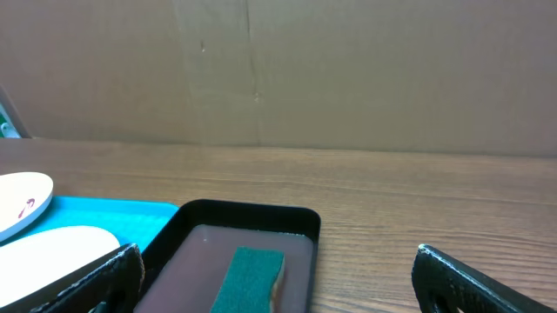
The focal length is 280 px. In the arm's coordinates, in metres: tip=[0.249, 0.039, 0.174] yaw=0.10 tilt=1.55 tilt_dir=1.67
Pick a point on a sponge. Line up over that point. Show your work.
Sponge: at (246, 296)
Spot straight below the gripper: below the image
Offset right in the image ≈ -0.034 m
Offset up in the image ≈ 0.105 m
Image right, in the arm's axes = (cos(yaw), sin(yaw)) = (cos(0.10), sin(0.10)) = (0.995, 0.100)
Image up, in the arm's axes = (-sin(yaw), cos(yaw)) = (-0.100, 0.995)
Move = offset right × image right + offset up × image up = -0.034 × (0.995, 0.100) + 0.105 × (-0.100, 0.995) = (-0.044, 0.101) m
Goal = tip + move = (0.249, 0.039) + (-0.044, 0.101) = (0.205, 0.140) m
Distance to move = √((-0.044)² + 0.101²) = 0.110 m
Lined up before the move (within 0.02 m)? 0.110 ≥ 0.02, so no
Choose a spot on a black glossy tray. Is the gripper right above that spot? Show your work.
Black glossy tray: at (213, 226)
Spot straight below the gripper: below the image
Offset right in the image ≈ -0.095 m
Offset up in the image ≈ 0.241 m
Image right, in the arm's axes = (cos(yaw), sin(yaw)) = (cos(0.10), sin(0.10)) = (0.995, 0.100)
Image up, in the arm's axes = (-sin(yaw), cos(yaw)) = (-0.100, 0.995)
Move = offset right × image right + offset up × image up = -0.095 × (0.995, 0.100) + 0.241 × (-0.100, 0.995) = (-0.119, 0.230) m
Goal = tip + move = (0.249, 0.039) + (-0.119, 0.230) = (0.130, 0.269) m
Distance to move = √((-0.119)² + 0.230²) = 0.259 m
Lined up (within 0.02 m)? 0.259 ≥ 0.02, so no
